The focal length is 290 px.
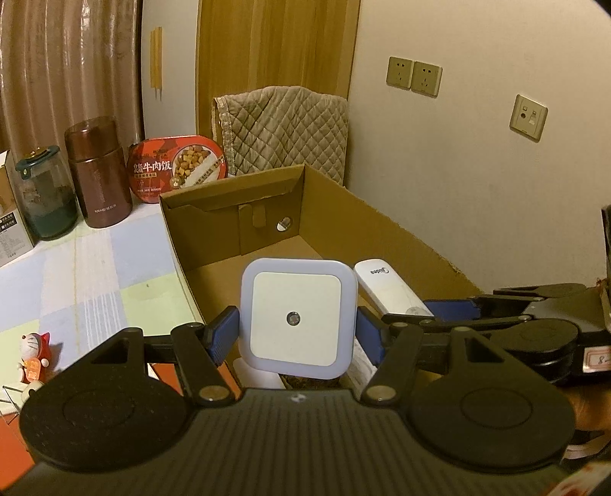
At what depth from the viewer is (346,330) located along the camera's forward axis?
13.1cm

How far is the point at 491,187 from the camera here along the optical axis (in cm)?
59.0

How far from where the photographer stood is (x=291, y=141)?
2.338 feet

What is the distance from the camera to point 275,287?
5.60 inches

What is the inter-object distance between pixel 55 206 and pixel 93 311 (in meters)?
0.247

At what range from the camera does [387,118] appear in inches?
30.07

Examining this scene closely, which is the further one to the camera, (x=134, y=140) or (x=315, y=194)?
(x=134, y=140)

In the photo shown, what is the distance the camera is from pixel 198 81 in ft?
1.749

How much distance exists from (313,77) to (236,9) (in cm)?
30.7

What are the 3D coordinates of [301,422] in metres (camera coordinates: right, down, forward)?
(0.001, 0.038, 0.052)

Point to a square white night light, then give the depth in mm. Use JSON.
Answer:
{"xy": [296, 319], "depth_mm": 138}

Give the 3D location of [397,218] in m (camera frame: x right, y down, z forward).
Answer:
(0.312, -0.078, 0.863)

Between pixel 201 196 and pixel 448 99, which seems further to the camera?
pixel 448 99

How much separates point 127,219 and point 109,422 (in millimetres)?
525

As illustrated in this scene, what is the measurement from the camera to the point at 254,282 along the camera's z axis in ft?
0.474

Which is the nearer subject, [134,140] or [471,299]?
[471,299]

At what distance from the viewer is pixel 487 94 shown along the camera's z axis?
0.505 meters

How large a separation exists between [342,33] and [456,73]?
1.175 feet
